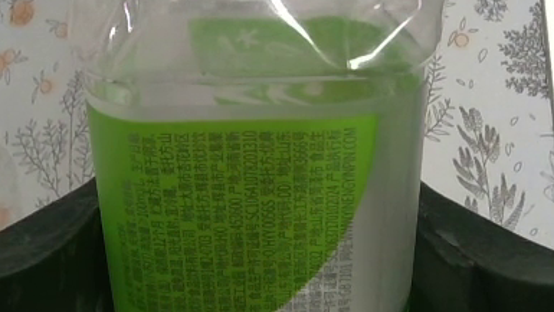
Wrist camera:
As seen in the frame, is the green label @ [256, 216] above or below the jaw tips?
below
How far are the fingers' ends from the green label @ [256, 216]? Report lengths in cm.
7.2 cm
